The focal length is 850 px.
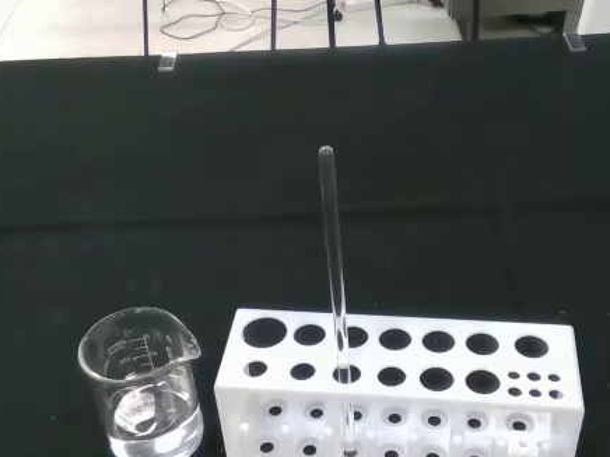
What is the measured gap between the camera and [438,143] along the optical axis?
0.884m

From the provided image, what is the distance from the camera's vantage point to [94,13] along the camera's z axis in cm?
280.0

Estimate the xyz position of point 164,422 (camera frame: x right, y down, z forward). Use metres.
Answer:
(-0.094, 0.131, 0.579)

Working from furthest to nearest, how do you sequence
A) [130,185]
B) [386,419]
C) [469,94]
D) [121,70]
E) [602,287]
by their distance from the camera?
1. [121,70]
2. [469,94]
3. [130,185]
4. [602,287]
5. [386,419]

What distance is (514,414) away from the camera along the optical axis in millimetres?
521

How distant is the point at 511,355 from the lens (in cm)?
53.9

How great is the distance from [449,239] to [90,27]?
220.6cm

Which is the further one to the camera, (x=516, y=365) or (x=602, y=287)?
(x=602, y=287)

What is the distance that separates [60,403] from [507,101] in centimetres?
56.8

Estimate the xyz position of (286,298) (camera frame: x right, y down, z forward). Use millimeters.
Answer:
(-16, 59, 719)

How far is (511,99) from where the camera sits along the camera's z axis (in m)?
0.942

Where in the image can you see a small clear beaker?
(143, 393)

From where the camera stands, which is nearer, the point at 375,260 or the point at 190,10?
the point at 375,260

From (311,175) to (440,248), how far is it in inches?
6.50

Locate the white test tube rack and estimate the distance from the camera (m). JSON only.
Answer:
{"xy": [396, 421], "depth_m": 0.526}

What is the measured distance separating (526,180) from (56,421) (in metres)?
0.478

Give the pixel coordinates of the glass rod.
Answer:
[336, 288]

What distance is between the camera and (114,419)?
56.6cm

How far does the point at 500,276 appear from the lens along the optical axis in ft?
2.375

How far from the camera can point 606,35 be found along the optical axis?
104.7 cm
